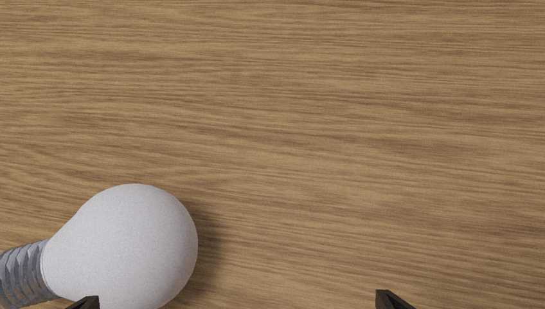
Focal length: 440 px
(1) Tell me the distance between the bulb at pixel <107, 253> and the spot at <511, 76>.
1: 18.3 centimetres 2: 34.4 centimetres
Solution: 1
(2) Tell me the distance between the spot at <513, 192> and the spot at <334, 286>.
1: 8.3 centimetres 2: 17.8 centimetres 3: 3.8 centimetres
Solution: 1
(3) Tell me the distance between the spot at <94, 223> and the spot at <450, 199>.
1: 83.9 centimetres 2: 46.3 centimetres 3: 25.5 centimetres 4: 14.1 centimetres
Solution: 4
